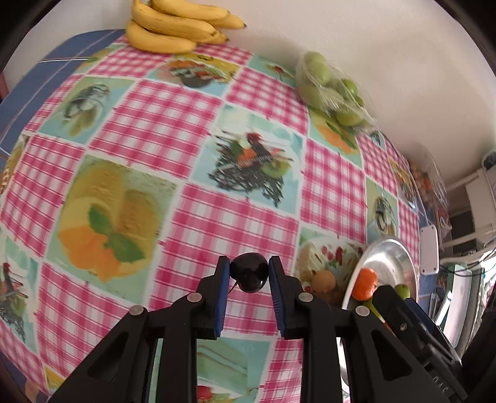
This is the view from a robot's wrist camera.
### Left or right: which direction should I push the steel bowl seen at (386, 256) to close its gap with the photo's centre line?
Left.

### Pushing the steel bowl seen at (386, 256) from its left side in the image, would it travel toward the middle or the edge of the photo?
The edge.

